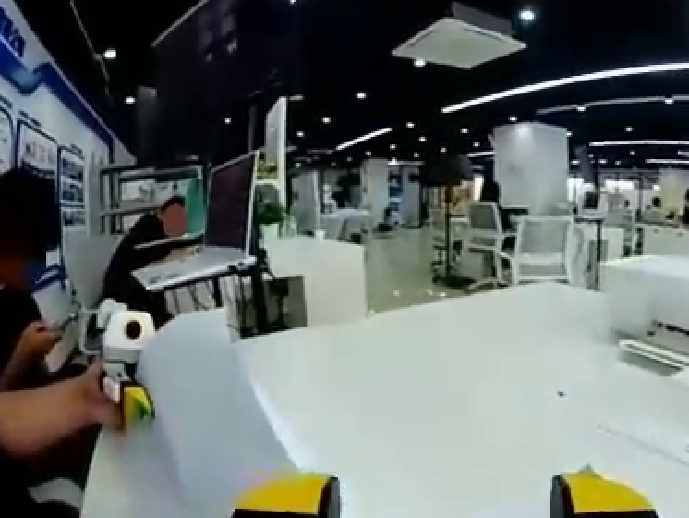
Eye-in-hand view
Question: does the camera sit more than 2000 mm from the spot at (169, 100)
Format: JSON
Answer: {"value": false}

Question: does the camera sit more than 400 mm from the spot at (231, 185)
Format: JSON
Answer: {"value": true}

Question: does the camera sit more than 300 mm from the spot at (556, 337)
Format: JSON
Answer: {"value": true}

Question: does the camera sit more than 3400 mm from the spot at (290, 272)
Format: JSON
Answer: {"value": false}

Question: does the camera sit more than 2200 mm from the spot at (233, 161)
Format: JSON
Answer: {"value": false}

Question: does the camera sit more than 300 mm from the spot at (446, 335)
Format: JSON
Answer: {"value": true}

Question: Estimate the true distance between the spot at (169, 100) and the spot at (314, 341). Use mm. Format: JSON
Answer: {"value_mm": 883}

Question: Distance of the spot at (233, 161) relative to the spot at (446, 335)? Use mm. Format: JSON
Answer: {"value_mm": 689}

